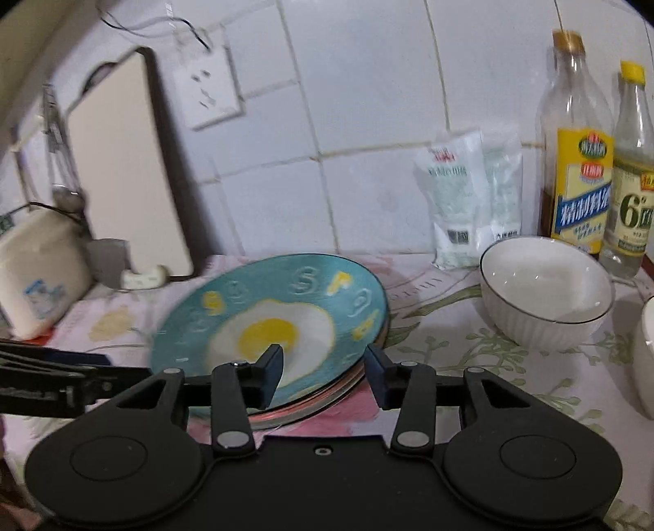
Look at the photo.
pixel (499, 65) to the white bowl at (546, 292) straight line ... 9.1 inches
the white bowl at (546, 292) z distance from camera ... 8.7 inches
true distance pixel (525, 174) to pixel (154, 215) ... 19.1 inches
